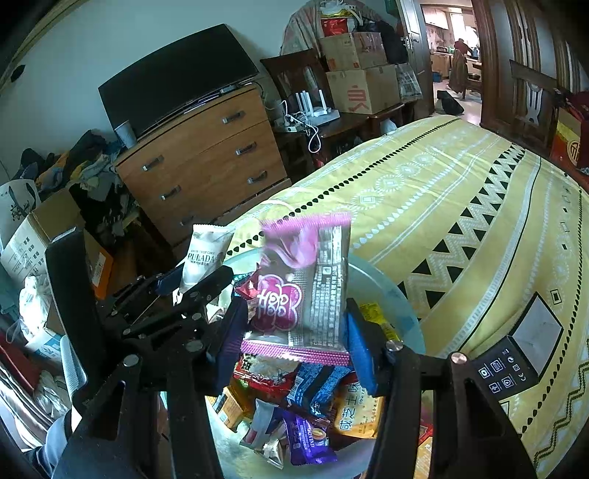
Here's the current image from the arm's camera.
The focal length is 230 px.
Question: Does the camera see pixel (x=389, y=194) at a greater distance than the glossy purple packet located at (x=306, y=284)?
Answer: Yes.

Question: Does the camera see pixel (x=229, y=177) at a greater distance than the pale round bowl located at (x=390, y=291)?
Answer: Yes.

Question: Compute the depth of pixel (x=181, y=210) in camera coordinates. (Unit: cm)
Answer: That's 100.6 cm.

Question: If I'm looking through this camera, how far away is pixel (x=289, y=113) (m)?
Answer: 1.190 m.

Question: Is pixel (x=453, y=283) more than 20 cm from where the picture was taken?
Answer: Yes.

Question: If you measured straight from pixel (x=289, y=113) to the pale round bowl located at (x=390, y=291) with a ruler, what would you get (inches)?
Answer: ~49.7 in

